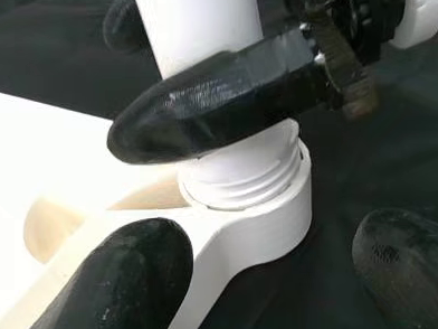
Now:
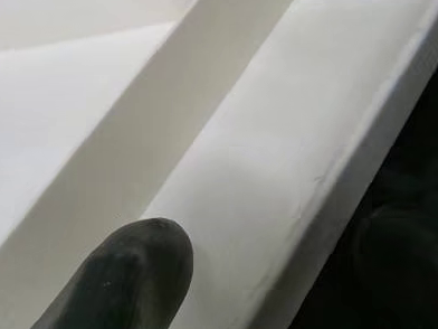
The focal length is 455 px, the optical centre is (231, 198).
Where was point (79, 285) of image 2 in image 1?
on the gripper
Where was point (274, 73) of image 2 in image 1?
hidden
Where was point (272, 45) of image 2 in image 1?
hidden
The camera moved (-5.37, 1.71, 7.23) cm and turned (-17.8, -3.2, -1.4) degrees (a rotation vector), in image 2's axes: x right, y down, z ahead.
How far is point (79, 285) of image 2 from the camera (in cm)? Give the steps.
Same point in image 1: it moves with the camera, so can't triangulate
Depth ~ 6.7 cm
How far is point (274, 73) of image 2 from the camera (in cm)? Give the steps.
Same point in image 1: hidden, so can't triangulate
Depth ~ 15.6 cm
